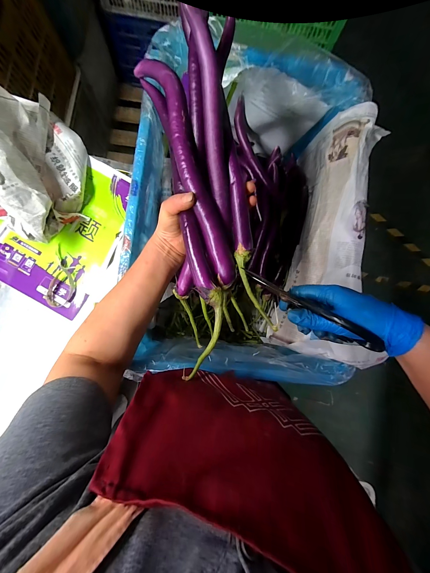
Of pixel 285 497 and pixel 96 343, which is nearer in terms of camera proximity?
pixel 285 497

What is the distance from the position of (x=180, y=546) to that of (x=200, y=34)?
434 mm

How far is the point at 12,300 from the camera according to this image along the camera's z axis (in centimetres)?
46.2

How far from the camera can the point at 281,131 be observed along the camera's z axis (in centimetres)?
59.3

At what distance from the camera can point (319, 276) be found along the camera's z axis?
48.0cm

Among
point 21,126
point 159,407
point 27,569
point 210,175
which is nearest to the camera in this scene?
point 27,569

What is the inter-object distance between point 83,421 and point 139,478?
0.087 m

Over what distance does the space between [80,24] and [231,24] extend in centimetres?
100.8

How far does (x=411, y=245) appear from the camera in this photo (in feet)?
4.557

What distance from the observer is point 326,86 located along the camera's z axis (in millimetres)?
458

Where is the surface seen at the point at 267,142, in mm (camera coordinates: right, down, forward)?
(146, -401, 636)

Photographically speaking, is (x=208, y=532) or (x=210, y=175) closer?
(x=208, y=532)

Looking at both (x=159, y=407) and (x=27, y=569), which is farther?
(x=159, y=407)

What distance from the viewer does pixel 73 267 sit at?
0.463 metres

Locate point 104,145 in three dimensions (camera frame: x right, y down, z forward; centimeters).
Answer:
(-53.4, -67.9, 110.2)

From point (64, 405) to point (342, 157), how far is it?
0.591m

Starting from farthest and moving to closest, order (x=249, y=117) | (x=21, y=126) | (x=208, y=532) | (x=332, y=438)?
(x=332, y=438) → (x=249, y=117) → (x=21, y=126) → (x=208, y=532)

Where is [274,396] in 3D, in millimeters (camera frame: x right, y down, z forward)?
(79, 145, 301)

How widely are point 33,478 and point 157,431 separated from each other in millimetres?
85

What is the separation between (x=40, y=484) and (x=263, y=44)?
0.683 meters

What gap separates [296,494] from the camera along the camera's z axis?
0.588ft

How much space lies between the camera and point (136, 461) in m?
0.173

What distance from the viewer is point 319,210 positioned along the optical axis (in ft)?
1.580
